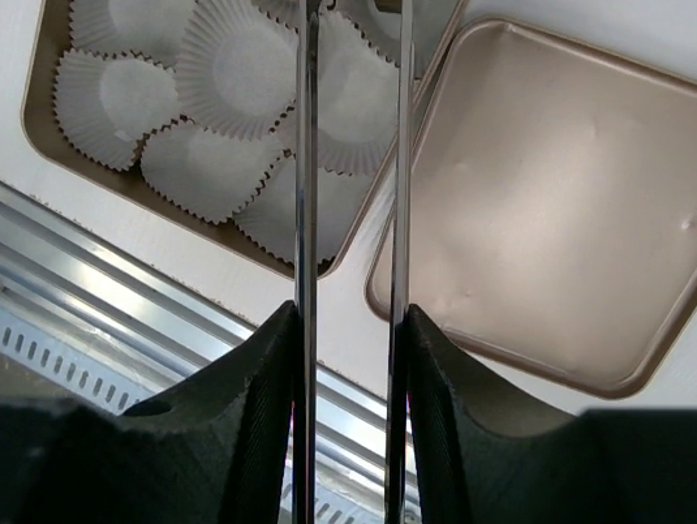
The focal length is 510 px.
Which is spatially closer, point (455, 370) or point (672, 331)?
point (455, 370)

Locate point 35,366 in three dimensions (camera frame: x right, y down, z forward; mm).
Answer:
(-238, 80, 393)

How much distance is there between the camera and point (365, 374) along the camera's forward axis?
35.0 centimetres

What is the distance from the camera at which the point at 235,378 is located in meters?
0.093

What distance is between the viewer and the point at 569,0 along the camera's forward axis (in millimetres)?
253

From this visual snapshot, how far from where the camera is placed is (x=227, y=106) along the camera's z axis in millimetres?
289

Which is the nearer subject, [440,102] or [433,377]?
[433,377]

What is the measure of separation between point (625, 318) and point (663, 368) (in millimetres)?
43

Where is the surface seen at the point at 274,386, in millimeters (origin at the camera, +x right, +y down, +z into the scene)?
(-15, 25, 105)

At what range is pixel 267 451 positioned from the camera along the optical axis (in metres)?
0.100

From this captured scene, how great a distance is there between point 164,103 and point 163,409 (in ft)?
0.840

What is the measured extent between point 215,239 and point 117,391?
185 millimetres

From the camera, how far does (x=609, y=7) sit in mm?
251

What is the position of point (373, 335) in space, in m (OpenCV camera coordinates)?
(0.016, 0.048, 0.338)

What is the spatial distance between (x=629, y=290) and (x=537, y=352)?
2.63 inches

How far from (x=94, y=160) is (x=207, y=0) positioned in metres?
0.112

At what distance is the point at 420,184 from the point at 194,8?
152 millimetres

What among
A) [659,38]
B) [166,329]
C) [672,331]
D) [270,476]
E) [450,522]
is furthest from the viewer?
[166,329]

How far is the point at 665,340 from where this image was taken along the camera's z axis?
30.3 cm

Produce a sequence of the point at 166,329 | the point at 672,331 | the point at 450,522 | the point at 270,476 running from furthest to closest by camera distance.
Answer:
the point at 166,329
the point at 672,331
the point at 270,476
the point at 450,522

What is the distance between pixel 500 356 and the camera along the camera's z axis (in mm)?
327

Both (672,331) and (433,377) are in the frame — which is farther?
(672,331)

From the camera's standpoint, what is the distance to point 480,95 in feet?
0.902
